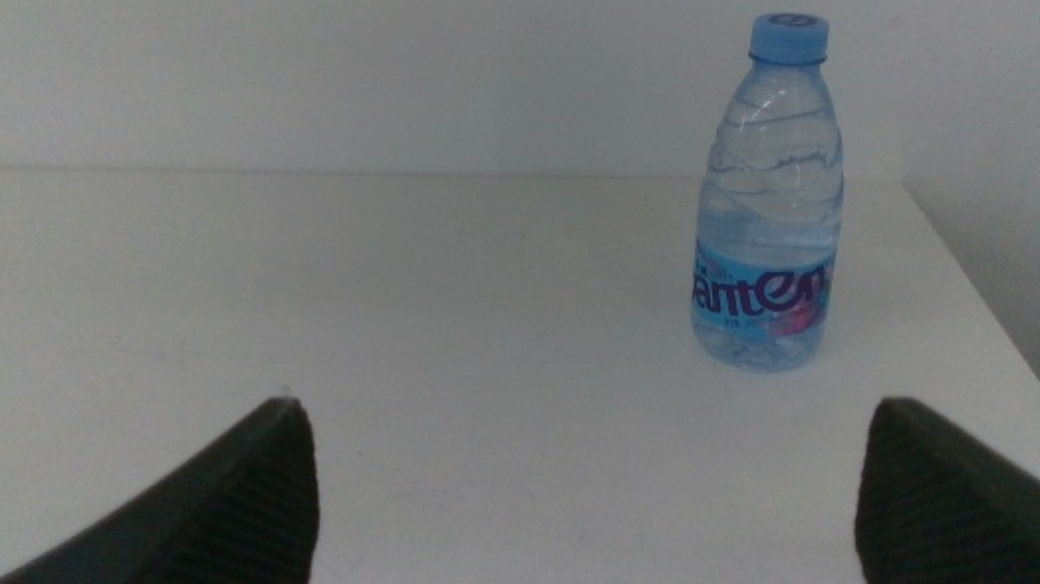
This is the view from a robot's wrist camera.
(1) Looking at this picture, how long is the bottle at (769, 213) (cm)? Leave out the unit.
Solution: 16.8
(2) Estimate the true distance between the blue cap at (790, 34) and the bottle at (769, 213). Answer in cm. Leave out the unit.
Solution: 8.0
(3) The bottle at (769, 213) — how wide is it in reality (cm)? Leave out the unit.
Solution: 6.4
